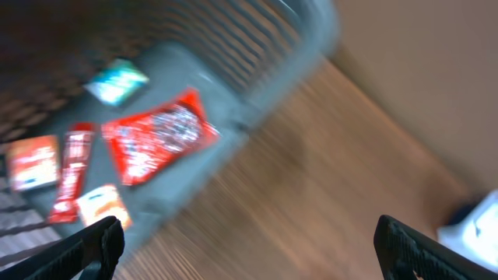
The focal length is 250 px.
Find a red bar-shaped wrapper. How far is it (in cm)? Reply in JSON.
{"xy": [80, 136], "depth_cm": 40.2}
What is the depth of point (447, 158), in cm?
55.0
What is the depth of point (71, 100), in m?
0.41
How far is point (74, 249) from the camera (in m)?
0.07
